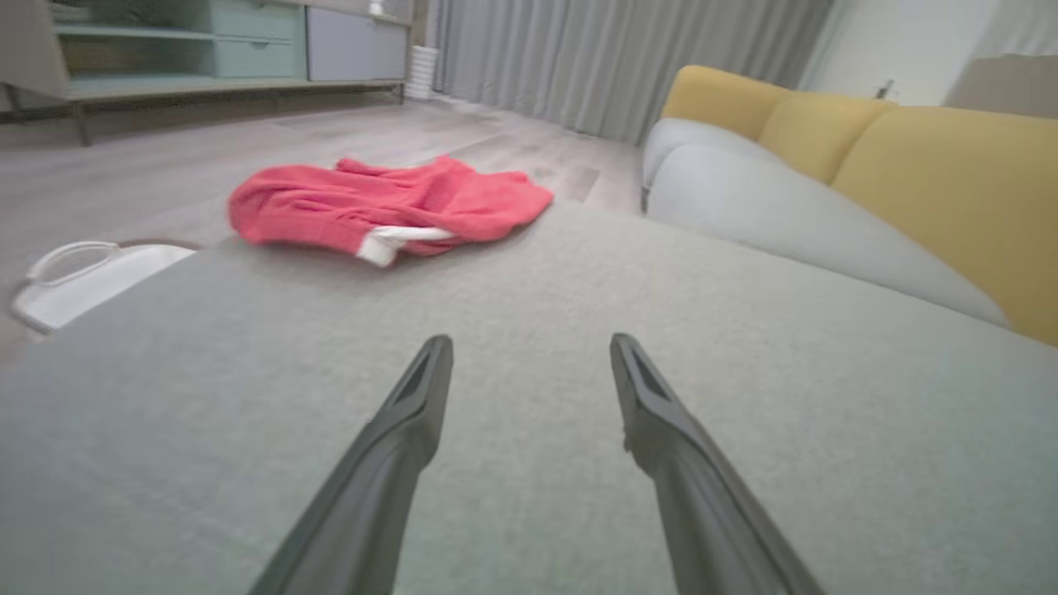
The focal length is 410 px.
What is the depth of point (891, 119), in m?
1.24
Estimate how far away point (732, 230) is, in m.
0.67
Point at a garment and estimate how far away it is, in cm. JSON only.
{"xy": [381, 207], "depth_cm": 25.8}
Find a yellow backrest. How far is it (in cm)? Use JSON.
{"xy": [950, 191], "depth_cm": 90.7}
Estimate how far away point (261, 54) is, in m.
1.66
